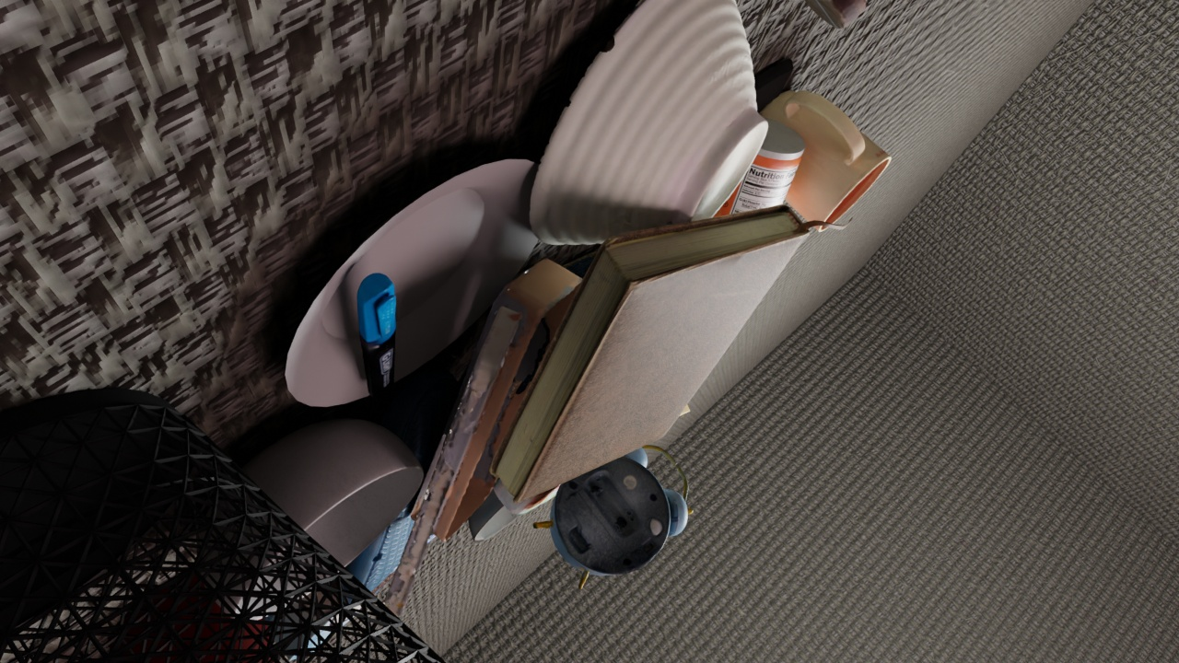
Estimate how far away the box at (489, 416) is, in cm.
54.0
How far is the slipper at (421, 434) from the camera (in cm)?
62.2
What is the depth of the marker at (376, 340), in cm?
42.5
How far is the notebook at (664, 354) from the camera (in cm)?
52.7
